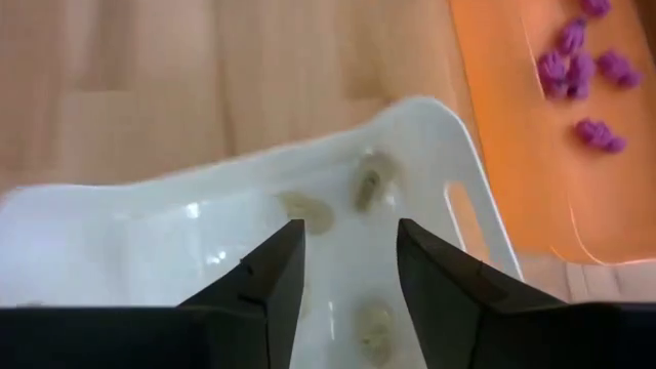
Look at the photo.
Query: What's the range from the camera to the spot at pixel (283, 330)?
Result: 7.3 centimetres
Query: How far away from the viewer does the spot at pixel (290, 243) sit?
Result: 8.6 centimetres
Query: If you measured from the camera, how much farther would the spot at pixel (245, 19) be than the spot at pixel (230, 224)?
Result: 3.2 centimetres
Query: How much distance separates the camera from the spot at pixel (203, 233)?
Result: 19.6 centimetres
